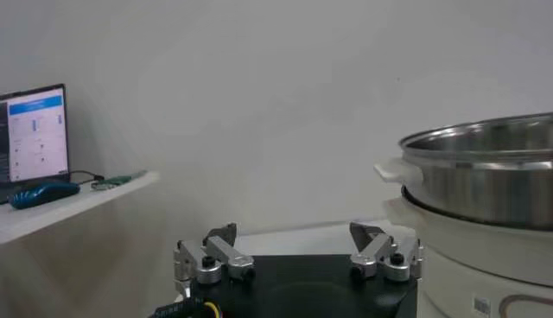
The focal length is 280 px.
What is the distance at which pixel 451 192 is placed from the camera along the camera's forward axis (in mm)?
296

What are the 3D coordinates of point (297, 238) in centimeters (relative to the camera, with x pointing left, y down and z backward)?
(-4.3, 17.8, -66.2)

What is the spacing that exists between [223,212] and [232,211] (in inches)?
1.04

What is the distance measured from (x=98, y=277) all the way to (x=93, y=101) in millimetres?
515

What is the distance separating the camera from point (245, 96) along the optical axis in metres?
0.695

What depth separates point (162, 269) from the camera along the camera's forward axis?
80.2 cm

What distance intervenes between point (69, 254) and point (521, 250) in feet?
3.439

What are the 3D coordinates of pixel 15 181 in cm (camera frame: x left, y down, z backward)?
(66.7, 5.1, -71.2)

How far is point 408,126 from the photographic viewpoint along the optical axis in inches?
25.75

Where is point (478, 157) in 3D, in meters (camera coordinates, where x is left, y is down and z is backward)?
(-0.186, -0.004, -0.263)

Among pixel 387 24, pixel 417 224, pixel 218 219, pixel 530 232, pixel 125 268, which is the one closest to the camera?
pixel 530 232

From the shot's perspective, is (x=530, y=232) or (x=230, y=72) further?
(x=230, y=72)

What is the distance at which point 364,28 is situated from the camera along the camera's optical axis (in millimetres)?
632

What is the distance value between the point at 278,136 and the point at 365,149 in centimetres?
20.9

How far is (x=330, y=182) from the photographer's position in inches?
27.55

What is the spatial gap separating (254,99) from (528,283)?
584 mm

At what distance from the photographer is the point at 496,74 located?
61.1cm

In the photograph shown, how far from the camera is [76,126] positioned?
77.2 cm

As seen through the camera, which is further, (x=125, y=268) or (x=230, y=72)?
(x=125, y=268)

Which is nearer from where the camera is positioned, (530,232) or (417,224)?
(530,232)

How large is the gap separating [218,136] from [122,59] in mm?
320

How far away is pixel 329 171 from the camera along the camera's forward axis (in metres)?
0.696

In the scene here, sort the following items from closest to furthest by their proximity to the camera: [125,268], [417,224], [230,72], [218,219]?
[417,224] → [230,72] → [218,219] → [125,268]
